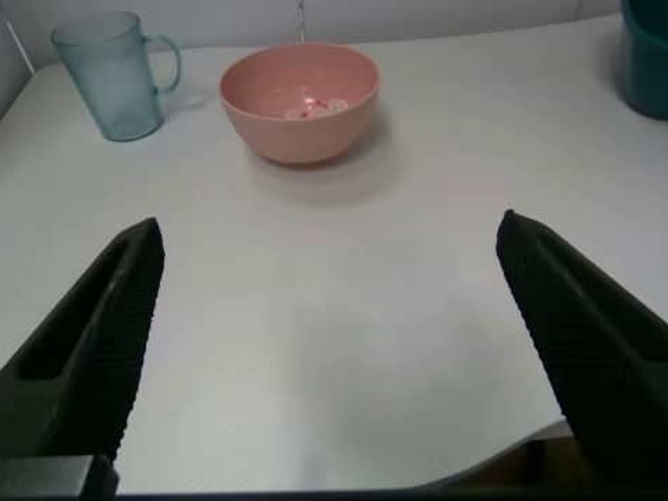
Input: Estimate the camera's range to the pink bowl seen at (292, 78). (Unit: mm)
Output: 468mm
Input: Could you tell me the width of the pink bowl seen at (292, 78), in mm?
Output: 138mm
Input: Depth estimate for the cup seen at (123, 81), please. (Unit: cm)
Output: 43.6cm
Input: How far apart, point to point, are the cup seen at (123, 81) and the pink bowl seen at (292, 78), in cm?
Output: 16.9cm
